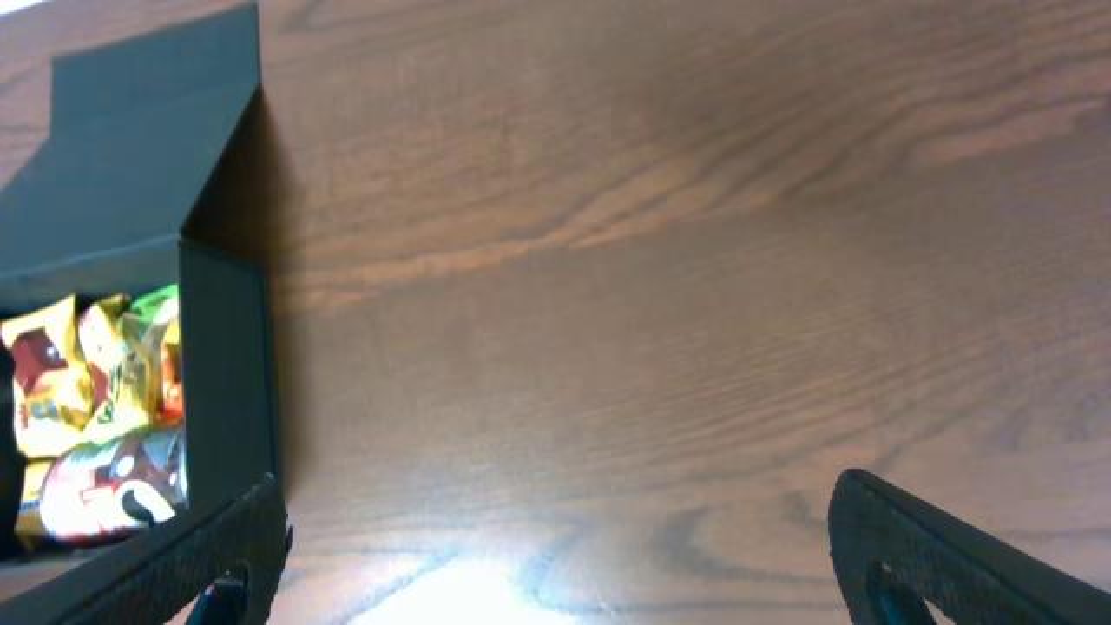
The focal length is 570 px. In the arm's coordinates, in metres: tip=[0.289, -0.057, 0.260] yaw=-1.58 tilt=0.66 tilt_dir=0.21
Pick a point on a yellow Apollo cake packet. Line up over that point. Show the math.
Yellow Apollo cake packet: at (52, 384)
Going straight down, the gripper lands at: (621, 455)
Offset right in the image ≈ -0.387 m
Offset up in the image ≈ 0.041 m
Image right, in the arm's axes = (cos(yaw), sin(yaw)) = (cos(-1.58), sin(-1.58)) = (-0.009, -1.000)
Image up, in the arm's axes = (-sin(yaw), cos(yaw)) = (1.000, -0.009)
Move = offset right × image right + offset up × image up = -0.387 × (-0.009, -1.000) + 0.041 × (1.000, -0.009) = (0.044, 0.387) m
Target = tip + move = (0.289, -0.057) + (0.044, 0.387) = (0.333, 0.330) m
Distance to move = √(0.044² + 0.387²) = 0.389 m
Lined up to begin with (within 0.02 m)? 0.389 ≥ 0.02, so no
